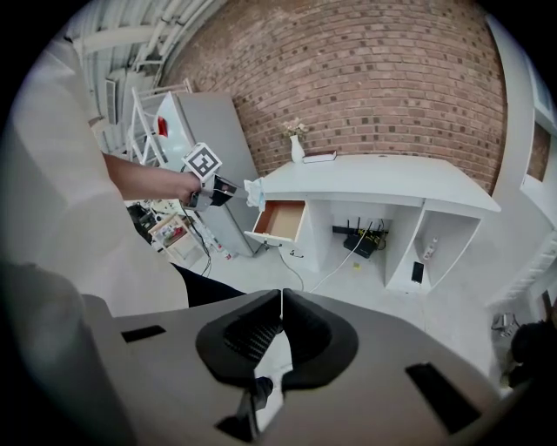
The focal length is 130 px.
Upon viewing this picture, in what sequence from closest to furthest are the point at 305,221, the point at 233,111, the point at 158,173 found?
the point at 158,173 < the point at 305,221 < the point at 233,111

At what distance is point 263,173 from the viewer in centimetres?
139.3

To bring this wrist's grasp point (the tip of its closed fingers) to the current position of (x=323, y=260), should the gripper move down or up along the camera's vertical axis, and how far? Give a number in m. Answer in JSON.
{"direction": "down", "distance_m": 0.298}

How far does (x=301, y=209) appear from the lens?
0.834 m

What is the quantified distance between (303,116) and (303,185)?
0.693 metres

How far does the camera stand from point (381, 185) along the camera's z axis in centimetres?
43.3

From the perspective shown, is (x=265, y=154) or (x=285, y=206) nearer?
(x=285, y=206)

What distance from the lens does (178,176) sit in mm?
244

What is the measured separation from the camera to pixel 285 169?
3.106 feet

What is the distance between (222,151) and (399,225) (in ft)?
4.679

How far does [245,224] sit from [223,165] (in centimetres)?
58.4

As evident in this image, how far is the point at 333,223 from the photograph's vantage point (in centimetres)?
126.4

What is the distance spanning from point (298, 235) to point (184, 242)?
7.865 feet

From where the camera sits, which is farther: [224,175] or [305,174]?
[224,175]

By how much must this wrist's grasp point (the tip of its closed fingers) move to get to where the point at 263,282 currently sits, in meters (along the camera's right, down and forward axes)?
(-0.121, 0.512, 1.038)

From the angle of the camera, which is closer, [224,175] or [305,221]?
[305,221]

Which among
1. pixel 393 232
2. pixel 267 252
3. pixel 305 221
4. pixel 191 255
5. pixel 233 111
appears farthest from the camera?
pixel 191 255

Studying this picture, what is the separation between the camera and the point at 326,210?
1033 millimetres

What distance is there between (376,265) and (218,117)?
1.799 m

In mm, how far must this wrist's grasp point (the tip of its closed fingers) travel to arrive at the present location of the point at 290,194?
562

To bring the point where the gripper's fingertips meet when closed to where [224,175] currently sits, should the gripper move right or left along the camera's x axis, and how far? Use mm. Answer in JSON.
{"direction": "left", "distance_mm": 428}

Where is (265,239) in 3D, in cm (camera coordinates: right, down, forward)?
(-6.2, 10.3, 71.2)

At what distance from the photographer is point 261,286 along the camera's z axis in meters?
1.117

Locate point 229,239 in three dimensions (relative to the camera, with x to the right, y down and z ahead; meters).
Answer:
(-0.519, 0.195, 1.378)

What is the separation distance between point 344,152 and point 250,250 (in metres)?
1.269

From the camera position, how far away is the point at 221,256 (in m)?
1.585

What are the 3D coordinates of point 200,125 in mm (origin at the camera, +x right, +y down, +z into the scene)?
(-565, -704, 770)
